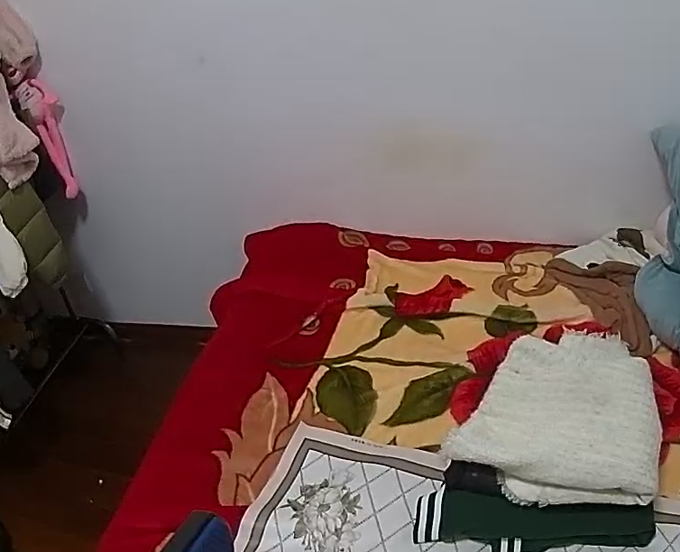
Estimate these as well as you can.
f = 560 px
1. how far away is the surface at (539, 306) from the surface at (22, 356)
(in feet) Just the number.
6.1
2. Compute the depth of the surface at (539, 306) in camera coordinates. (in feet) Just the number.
4.0
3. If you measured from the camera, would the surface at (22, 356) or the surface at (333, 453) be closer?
surface at (333, 453)
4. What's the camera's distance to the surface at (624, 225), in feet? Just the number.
4.3
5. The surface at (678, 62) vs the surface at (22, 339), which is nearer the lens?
surface at (678, 62)
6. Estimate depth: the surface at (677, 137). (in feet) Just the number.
3.5
